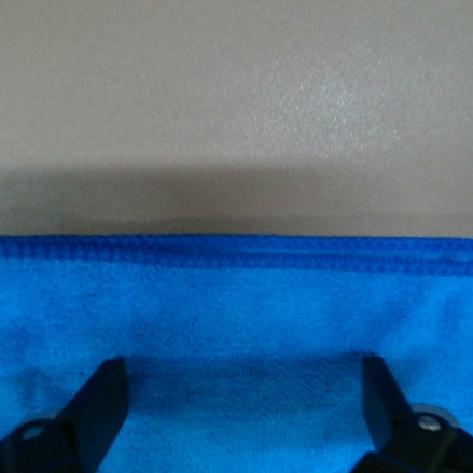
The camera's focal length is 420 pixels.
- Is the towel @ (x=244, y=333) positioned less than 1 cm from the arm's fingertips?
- No
